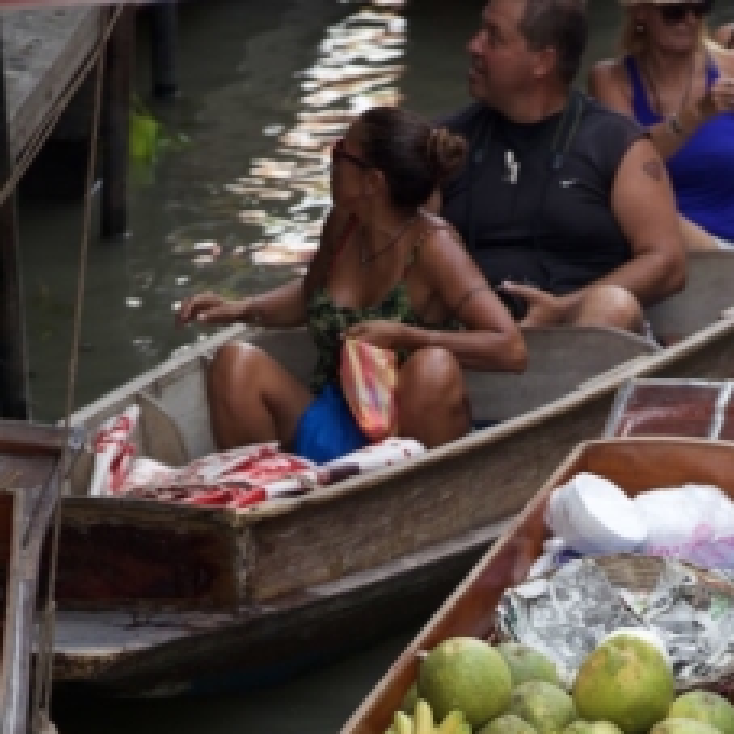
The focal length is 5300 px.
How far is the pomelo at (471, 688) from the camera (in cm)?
1201.6
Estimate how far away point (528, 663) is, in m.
12.55
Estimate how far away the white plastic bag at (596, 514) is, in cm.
1350.0
